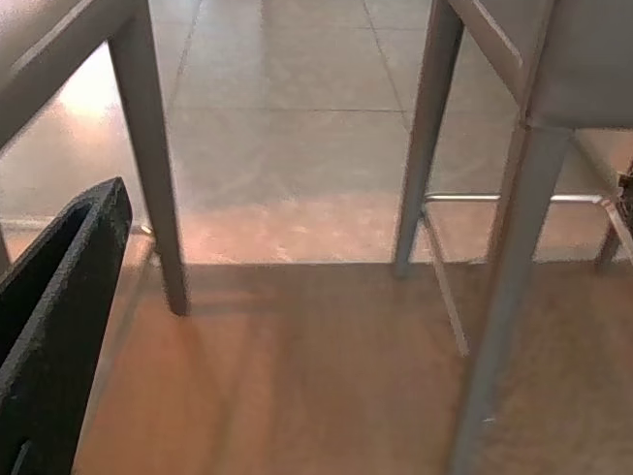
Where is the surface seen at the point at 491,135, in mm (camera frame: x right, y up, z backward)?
(440, 252, -1524)

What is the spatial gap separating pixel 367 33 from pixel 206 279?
123.3 centimetres

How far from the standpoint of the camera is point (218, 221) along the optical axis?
1.235 metres

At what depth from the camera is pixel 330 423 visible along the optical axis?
89.4cm

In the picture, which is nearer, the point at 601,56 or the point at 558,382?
the point at 601,56

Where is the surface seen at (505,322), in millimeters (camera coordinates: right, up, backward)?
(199, -89, -646)

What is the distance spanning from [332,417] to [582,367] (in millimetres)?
406

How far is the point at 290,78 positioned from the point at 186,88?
0.289m

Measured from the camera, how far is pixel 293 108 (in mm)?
1602

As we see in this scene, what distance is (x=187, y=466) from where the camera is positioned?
84.2 cm

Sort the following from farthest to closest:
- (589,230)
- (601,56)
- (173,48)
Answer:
1. (173,48)
2. (589,230)
3. (601,56)

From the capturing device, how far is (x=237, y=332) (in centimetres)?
102.0

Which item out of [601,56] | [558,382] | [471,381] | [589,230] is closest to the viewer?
[601,56]

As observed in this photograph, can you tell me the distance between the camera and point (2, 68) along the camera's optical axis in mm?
470

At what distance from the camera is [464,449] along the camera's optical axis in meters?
0.775

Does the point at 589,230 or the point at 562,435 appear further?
the point at 589,230

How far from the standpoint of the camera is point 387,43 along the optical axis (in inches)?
77.04

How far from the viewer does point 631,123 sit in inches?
19.82

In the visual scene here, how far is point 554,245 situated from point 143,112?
0.823 m

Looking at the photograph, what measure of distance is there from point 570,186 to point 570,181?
0.018m

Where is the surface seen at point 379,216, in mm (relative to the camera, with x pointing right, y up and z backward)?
(132, 41, -1264)

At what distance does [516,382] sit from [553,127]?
0.559 m
